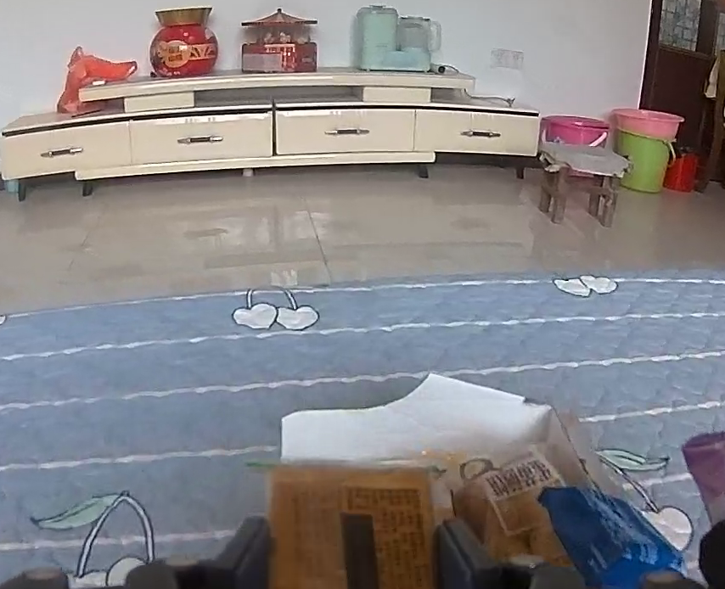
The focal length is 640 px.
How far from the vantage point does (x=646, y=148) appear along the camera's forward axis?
2.488m

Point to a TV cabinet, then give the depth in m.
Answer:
[268, 123], 2.279 m

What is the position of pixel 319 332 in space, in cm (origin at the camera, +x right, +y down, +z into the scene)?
(-3.0, 2.6, 44.8)

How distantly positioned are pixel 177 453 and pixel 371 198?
6.502 feet

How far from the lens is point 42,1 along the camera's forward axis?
207.5 cm

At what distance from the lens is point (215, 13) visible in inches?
88.54

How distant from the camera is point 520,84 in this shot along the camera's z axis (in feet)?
8.473

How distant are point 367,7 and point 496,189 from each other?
885 mm

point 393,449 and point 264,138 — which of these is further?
point 264,138

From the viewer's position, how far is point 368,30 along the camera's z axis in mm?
2303

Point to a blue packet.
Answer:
(612,543)

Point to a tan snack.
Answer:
(510, 496)

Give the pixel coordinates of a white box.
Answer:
(413, 420)

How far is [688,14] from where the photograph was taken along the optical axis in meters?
2.563

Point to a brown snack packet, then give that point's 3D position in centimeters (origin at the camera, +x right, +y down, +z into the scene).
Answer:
(353, 547), at (-0.2, 5.2, 12.4)

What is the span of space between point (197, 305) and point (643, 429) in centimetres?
32.9

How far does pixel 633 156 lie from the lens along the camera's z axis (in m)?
2.541

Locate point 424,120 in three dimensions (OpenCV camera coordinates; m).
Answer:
(0.237, -0.677, 2.385)

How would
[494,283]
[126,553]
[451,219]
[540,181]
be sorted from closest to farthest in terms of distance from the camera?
[126,553], [494,283], [451,219], [540,181]

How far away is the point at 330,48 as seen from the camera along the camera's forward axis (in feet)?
7.832

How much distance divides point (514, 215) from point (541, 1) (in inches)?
41.46

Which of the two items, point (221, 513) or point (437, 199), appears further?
point (437, 199)
